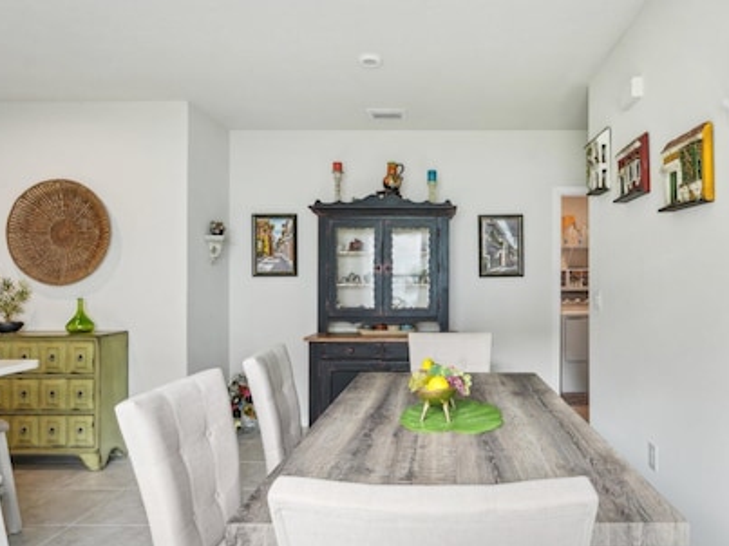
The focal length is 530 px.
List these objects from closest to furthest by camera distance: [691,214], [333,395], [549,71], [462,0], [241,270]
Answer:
[691,214]
[462,0]
[549,71]
[333,395]
[241,270]

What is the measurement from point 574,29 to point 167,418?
8.40 ft

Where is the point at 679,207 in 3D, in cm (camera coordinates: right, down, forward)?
(122, -26, 190)

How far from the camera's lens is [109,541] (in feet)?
8.66

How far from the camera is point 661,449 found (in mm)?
2144

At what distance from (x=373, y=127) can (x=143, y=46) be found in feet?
6.10

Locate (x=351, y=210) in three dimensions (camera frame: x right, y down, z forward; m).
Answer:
(-0.07, -0.49, 4.23)

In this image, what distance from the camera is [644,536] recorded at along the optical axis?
35.9 inches

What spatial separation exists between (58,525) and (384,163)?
3.25m

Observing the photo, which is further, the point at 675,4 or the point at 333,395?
the point at 333,395

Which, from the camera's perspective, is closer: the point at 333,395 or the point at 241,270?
the point at 333,395

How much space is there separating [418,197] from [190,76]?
6.25ft

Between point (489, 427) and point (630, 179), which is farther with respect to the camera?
point (630, 179)

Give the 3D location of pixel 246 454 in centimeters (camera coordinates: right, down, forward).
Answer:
(-78, 125, 376)

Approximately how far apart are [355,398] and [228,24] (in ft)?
6.47

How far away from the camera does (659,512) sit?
3.12ft

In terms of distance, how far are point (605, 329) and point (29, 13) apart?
3.36 m

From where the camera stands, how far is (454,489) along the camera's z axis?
2.25 ft

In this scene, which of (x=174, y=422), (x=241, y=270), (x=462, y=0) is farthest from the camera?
(x=241, y=270)

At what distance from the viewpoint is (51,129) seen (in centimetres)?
420

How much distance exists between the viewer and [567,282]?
555cm

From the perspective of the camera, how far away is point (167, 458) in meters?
1.31

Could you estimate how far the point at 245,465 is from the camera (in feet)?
11.5
